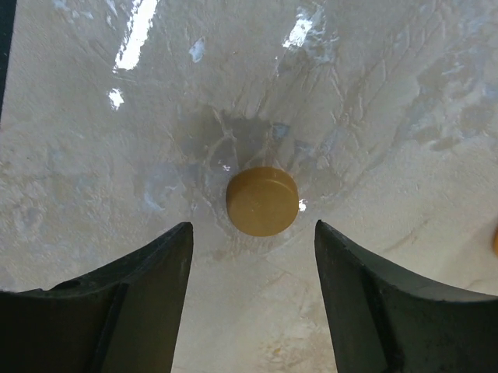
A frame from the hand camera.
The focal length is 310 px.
(1) How wide is the loose cap, so I know how far to open the claw? No need to be exact.
Solution: 4 cm
